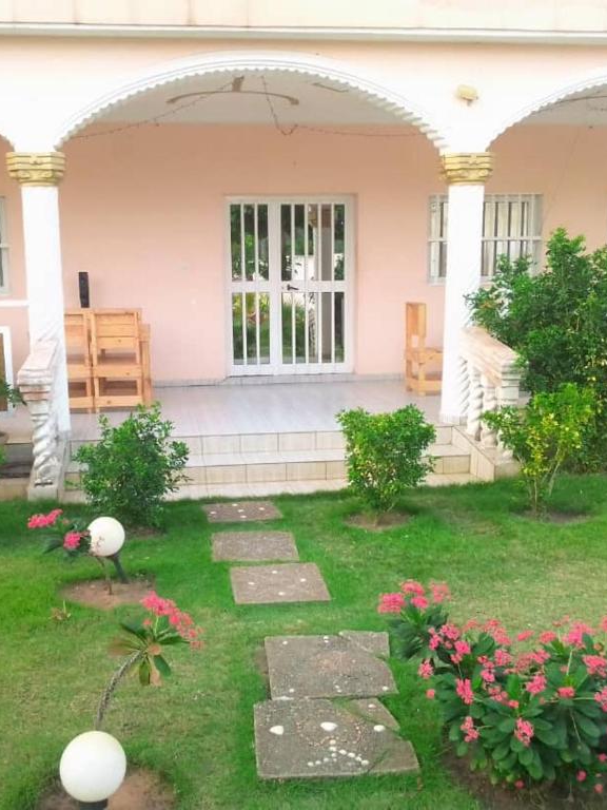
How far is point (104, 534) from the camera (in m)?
5.12
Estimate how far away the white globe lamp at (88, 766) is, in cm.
303.1
